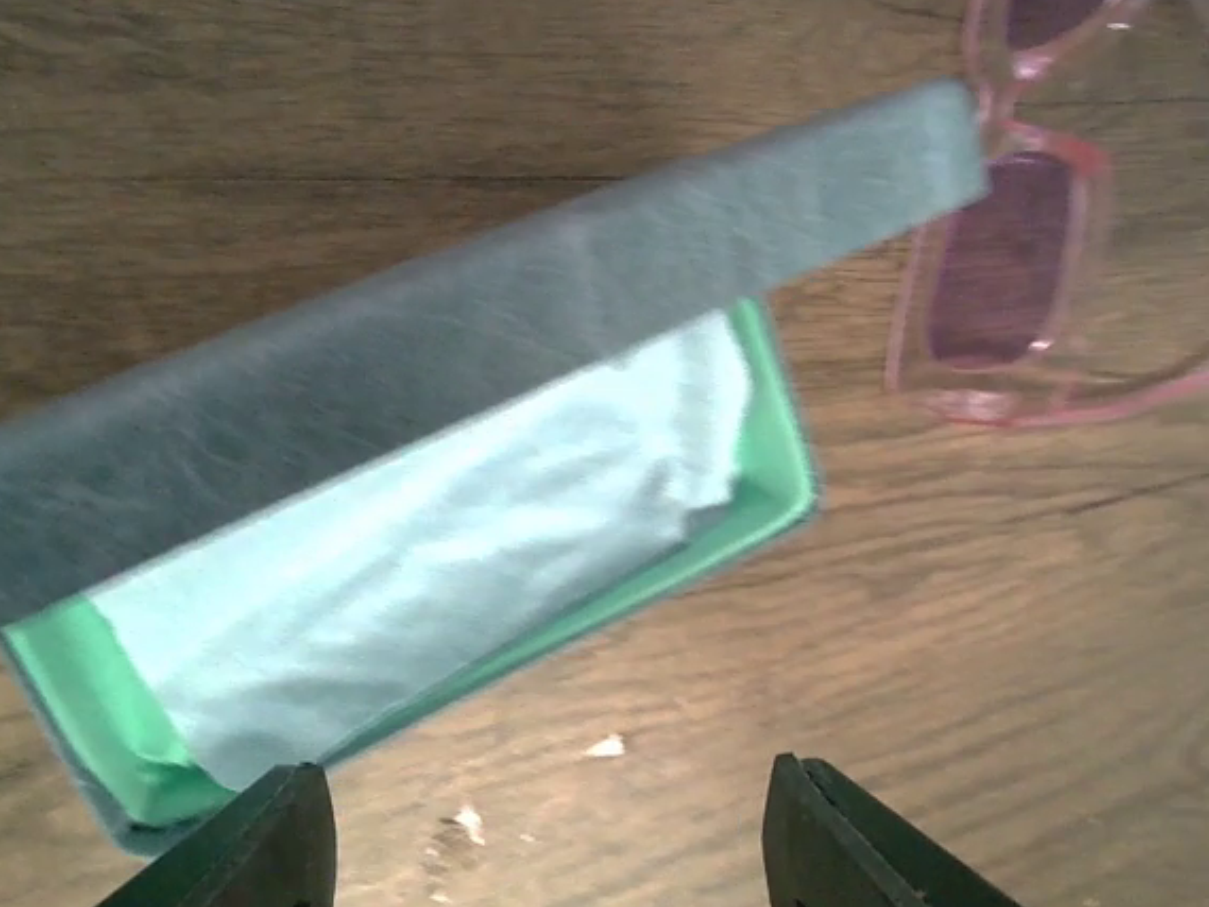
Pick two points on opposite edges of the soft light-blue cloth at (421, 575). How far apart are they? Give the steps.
True span ≈ 13.2 cm
Opposite edges: (157, 696), (739, 430)
Span in pixels = √((739 - 157)² + (696 - 430)²) = 640 px
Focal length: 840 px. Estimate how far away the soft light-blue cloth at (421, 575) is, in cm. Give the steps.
Depth = focal length × true span / span in pixels = 840 × 13.2 / 640 = 17.3 cm
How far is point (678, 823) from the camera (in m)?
0.21
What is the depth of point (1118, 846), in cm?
26.5
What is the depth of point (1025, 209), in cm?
22.3
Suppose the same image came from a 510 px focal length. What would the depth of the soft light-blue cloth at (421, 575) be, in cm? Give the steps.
Depth = focal length × true span / span in pixels = 510 × 13.2 / 640 = 10.5 cm
